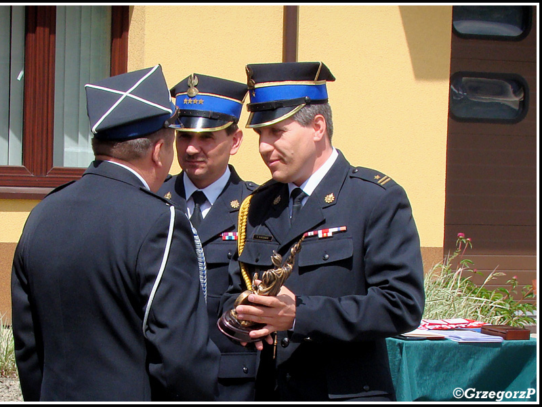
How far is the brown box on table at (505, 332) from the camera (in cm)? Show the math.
Opposite edges: (480, 328), (530, 336)
Actual size ≈ 25.0 cm
Apparent size = sqrt((530 - 480)^2 + (336 - 328)^2) = 51 px
Focal length ≈ 1270 px
Depth = focal length * actual size / apparent size = 1270 * 25.0 / 51 = 622.5 cm
